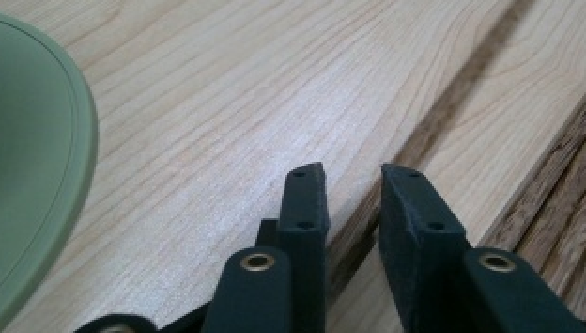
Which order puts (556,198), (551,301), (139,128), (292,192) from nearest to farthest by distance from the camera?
(551,301), (292,192), (556,198), (139,128)

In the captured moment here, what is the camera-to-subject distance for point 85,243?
0.370 feet

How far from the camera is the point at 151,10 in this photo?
0.549ft

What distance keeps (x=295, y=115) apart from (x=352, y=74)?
28 millimetres

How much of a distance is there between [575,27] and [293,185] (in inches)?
5.68

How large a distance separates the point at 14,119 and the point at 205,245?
7.5cm

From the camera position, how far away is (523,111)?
134 mm

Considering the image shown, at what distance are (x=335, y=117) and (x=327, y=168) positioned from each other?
2.0cm

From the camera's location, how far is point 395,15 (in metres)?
0.163

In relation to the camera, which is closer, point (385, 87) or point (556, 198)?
point (556, 198)

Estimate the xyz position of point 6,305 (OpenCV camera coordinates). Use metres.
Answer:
(-0.069, 0.034, 0.101)

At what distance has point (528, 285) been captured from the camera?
0.060 metres

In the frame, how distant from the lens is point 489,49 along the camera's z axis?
15.1cm

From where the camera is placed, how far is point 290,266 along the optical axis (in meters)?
0.068

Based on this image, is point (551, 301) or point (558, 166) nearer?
point (551, 301)

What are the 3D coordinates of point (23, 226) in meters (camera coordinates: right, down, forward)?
(-0.072, 0.016, 0.111)

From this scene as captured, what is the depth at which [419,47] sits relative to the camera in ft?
0.501
